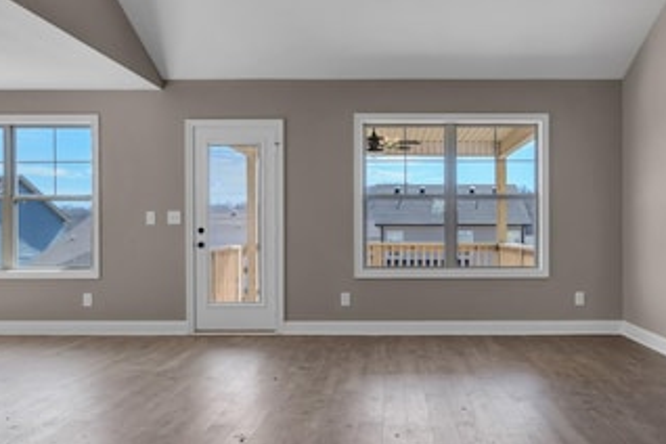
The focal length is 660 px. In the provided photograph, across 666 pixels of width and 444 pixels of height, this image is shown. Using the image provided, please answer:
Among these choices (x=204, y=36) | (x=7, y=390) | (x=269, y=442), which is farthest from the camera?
(x=204, y=36)

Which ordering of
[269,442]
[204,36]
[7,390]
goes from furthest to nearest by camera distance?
[204,36], [7,390], [269,442]

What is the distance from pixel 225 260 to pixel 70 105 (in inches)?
86.5

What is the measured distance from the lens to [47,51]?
5431 mm

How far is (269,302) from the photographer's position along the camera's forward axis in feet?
21.9

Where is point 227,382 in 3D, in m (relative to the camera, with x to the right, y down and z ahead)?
(-0.73, 1.13, 4.69)

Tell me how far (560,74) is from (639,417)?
12.6 ft

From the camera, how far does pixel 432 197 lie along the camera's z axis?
6760mm

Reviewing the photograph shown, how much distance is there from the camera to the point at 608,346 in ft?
18.6

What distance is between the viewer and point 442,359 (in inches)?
210

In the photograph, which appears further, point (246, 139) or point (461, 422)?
point (246, 139)

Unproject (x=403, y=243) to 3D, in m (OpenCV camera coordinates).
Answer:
(0.75, 0.23, 6.75)

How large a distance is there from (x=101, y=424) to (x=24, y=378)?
1.50m

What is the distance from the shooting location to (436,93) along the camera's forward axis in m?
6.59

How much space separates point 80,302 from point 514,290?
4.35m

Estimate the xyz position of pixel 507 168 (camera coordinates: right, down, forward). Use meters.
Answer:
(1.83, -0.55, 6.69)

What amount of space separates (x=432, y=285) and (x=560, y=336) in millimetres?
1347

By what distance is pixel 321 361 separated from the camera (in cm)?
532

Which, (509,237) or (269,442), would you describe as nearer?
(269,442)

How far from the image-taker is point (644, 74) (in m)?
5.83

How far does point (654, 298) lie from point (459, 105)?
262 cm

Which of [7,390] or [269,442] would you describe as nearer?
[269,442]

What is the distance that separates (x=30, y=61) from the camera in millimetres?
5790
